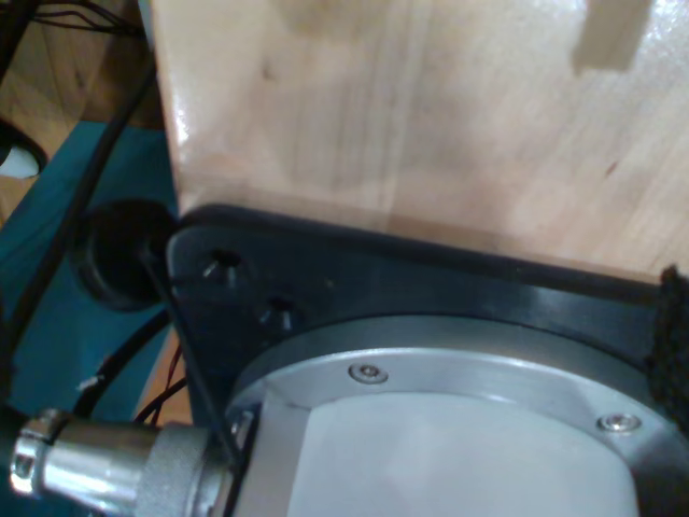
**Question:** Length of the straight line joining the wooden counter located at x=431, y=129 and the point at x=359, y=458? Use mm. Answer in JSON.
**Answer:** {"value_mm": 68}

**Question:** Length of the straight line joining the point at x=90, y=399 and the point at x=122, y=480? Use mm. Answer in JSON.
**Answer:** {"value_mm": 49}

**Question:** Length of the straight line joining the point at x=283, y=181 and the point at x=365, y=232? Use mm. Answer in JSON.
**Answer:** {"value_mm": 18}

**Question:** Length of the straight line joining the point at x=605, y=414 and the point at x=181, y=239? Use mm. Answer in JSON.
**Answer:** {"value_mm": 95}

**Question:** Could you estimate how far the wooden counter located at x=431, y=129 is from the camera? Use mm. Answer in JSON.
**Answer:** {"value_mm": 102}

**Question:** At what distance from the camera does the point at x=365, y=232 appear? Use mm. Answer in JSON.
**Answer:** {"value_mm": 122}

